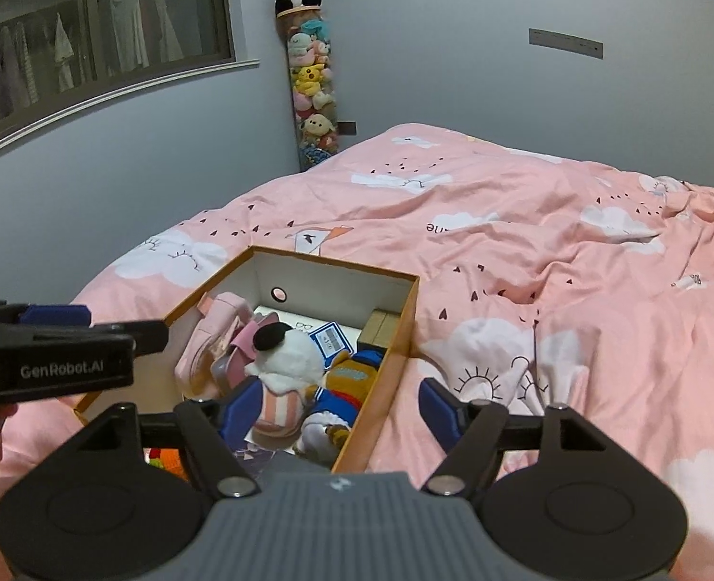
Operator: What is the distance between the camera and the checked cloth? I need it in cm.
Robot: No checked cloth in view, so I can't say.
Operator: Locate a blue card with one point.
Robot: 330,341
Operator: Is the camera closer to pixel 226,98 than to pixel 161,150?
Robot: nope
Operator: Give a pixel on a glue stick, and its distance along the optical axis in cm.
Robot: The camera can't see the glue stick from here.
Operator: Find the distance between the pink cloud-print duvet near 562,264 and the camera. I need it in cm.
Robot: Around 49.0 centimetres.
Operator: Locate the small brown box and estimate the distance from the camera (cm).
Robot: 376,322, 39.8 centimetres
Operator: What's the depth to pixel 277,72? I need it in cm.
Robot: 174.6 centimetres from the camera.
